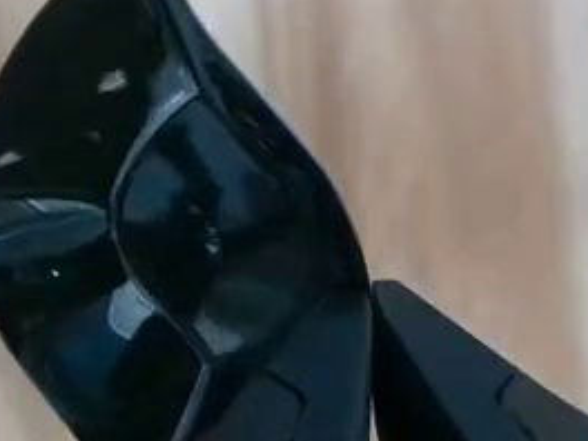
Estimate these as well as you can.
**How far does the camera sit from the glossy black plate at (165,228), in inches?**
4.7 in

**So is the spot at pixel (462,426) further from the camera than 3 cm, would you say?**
Yes

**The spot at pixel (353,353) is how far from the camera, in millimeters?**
79 mm

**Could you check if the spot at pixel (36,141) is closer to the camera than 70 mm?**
No

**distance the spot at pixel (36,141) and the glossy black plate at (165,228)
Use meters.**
0.028 m

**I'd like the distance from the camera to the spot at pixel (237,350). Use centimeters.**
11.9 cm

